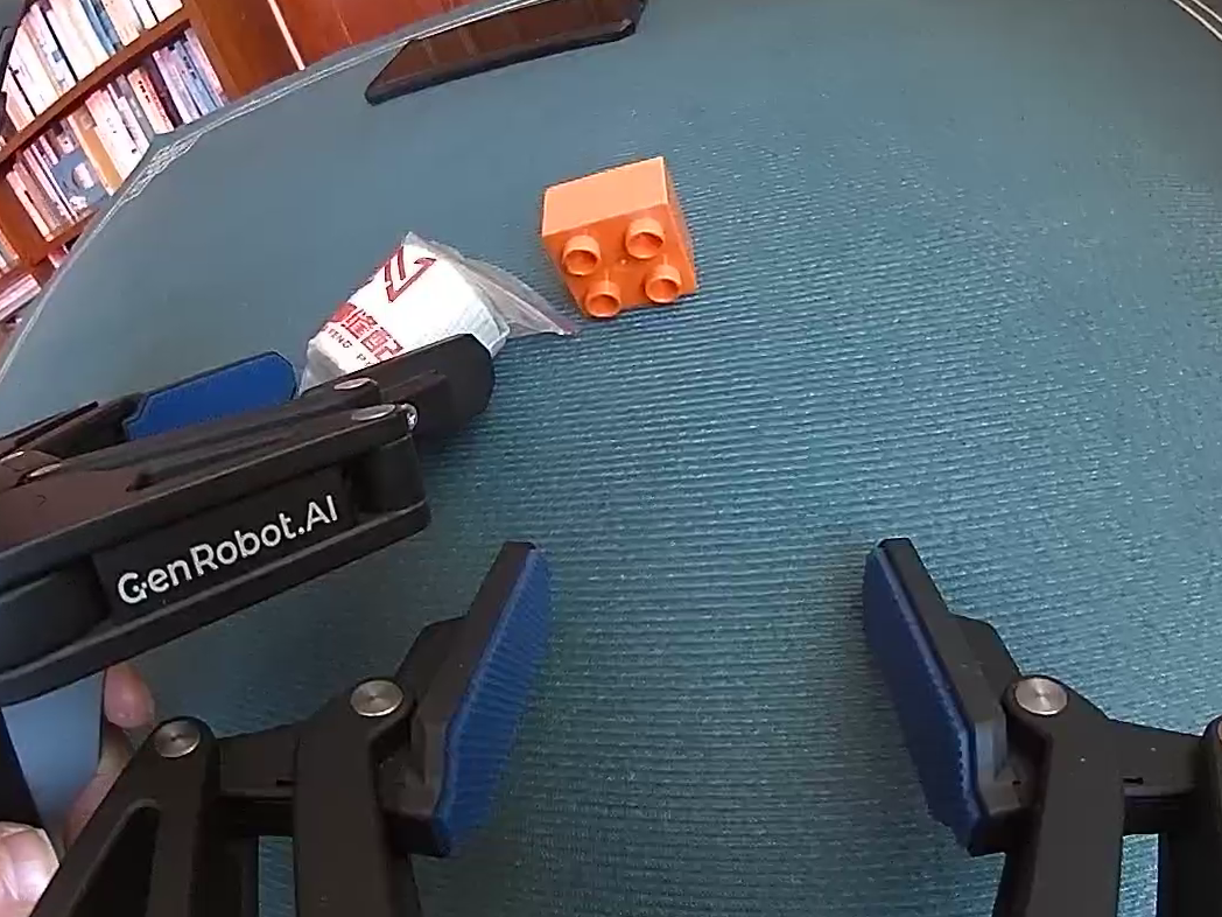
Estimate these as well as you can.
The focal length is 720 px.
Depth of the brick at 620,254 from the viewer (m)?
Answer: 0.172
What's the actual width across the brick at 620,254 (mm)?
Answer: 33
